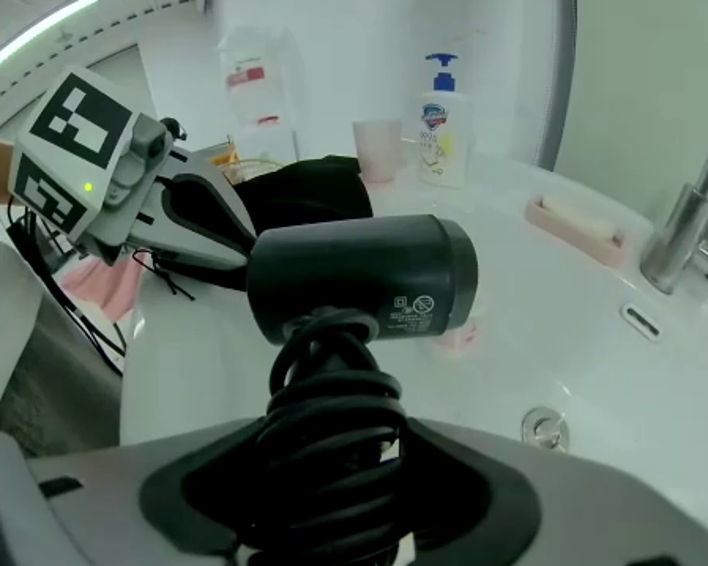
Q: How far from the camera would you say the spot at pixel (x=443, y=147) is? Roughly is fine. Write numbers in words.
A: three hundred thirty-one millimetres
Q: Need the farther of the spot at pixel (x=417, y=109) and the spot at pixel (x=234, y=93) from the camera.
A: the spot at pixel (x=234, y=93)
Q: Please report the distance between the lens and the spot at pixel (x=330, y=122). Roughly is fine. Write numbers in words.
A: seven hundred forty-seven millimetres
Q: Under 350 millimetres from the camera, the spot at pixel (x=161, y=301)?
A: yes
